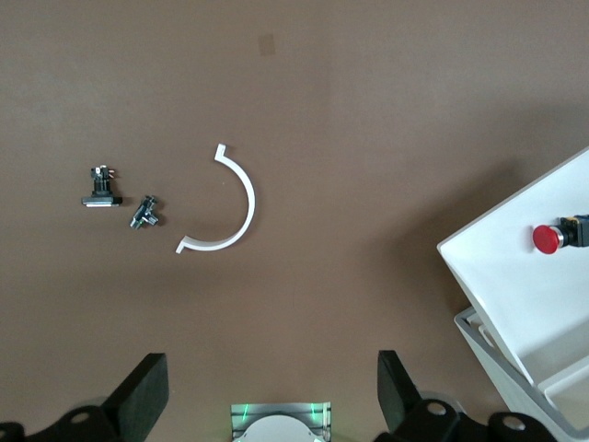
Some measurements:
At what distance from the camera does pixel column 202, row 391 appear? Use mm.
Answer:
678 mm.
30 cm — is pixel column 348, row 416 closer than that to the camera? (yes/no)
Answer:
No.
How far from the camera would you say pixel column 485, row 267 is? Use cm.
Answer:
47.5 cm.
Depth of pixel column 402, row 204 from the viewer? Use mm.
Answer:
599 mm.
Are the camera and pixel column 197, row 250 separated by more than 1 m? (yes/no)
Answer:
No.
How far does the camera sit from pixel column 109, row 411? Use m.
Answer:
0.112 m.
